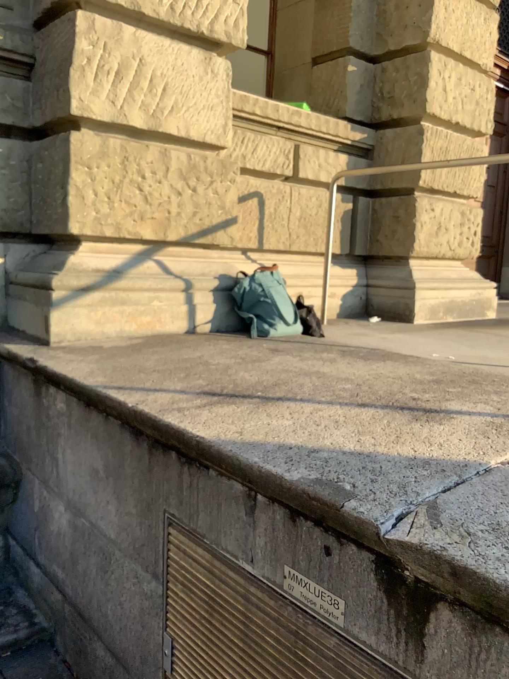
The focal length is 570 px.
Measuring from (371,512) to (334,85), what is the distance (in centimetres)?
410

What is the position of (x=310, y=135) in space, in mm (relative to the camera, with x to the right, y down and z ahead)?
(403, -1396, 4023)

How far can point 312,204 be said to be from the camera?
412 cm

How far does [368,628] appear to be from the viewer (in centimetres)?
113

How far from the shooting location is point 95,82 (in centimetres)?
249

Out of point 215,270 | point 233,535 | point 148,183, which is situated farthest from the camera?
point 215,270

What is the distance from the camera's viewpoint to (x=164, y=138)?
109 inches

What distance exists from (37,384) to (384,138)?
3235 mm

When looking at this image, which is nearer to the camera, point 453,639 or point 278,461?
point 453,639

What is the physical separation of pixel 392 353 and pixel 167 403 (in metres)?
1.22

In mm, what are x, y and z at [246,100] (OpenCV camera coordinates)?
(-44, -1474, 3615)

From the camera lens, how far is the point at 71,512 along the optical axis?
2.31 m

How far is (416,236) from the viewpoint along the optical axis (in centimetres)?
429

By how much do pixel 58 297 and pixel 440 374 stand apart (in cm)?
158

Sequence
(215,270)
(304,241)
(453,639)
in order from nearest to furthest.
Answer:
(453,639)
(215,270)
(304,241)

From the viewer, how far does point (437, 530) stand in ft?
2.94

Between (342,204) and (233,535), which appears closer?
(233,535)

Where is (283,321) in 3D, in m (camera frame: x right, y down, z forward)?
(0.15, -0.06, 2.90)

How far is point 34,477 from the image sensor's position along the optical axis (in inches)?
103

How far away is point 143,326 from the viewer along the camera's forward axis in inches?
104

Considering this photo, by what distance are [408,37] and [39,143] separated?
2.95 m

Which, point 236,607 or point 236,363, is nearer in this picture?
point 236,607

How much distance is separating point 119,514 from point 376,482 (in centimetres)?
118
